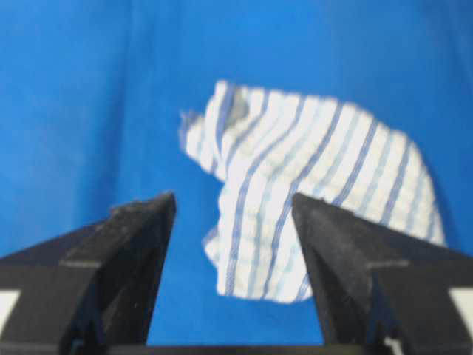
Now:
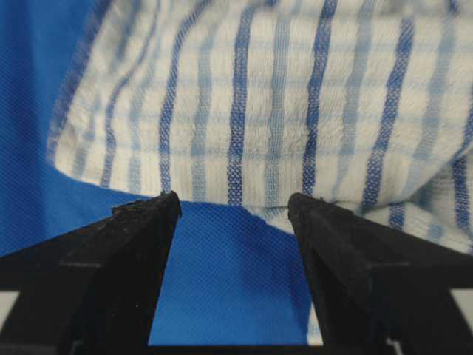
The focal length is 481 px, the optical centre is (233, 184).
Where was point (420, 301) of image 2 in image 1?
on the gripper
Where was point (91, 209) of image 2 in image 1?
hidden
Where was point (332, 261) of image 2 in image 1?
on the gripper
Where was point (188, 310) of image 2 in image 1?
[194, 271]
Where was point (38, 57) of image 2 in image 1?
[125, 126]
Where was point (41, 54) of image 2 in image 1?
[127, 125]
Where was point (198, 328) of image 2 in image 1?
[199, 282]
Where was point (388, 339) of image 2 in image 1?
on the gripper
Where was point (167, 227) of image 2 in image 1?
on the gripper
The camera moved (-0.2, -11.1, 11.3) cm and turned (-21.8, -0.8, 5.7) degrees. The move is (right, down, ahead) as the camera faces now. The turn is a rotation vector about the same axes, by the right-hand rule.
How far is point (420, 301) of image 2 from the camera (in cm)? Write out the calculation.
In image 1: it moves with the camera, so can't triangulate
Depth by eye ≈ 7.8 cm
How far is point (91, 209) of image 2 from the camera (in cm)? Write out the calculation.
In image 1: hidden, so can't triangulate
Depth by eye ≈ 19.9 cm
